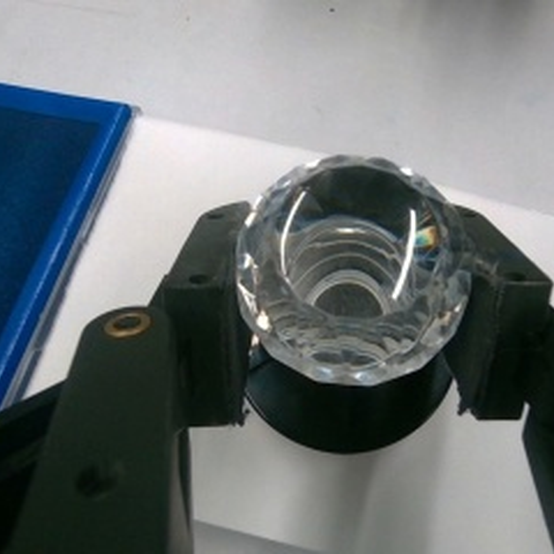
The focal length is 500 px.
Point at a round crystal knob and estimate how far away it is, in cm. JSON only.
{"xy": [326, 208], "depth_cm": 9.2}
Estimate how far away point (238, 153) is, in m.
0.177
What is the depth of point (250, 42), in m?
0.197
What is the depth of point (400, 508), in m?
0.134
